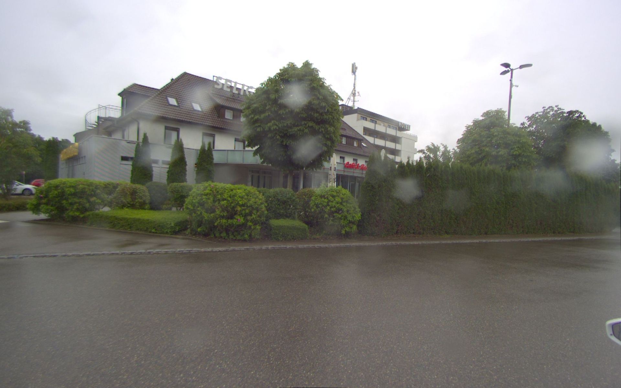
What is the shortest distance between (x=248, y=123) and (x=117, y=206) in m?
6.57

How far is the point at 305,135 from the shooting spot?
14.3m

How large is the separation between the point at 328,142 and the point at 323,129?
2.11ft

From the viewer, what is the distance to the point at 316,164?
16220mm

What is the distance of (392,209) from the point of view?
11.9m

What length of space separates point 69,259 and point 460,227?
14.7 m

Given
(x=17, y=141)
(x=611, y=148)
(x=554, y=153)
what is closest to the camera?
(x=17, y=141)

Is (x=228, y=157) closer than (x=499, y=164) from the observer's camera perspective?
No

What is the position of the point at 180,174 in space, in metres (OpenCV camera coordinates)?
(-8.13, -1.31, 19.64)

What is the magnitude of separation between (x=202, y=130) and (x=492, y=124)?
74.2ft

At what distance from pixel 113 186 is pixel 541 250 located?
19.7 meters

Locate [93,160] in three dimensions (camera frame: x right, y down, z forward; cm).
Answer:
(-1298, -203, 1882)

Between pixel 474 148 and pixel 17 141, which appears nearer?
pixel 17 141

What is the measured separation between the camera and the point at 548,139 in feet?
78.4

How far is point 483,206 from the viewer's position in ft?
45.7

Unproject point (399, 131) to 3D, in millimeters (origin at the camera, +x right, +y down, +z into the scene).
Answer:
(20806, -14964, 76404)

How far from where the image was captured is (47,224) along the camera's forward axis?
10466 mm

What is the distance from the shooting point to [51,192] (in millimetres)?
10619

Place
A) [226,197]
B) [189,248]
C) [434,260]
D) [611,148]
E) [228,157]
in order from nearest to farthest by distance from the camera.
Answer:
[189,248]
[226,197]
[434,260]
[228,157]
[611,148]

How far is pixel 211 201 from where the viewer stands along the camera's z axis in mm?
9537

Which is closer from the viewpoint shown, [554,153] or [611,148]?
[554,153]

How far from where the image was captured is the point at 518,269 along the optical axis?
1481 cm

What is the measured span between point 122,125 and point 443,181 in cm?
2785
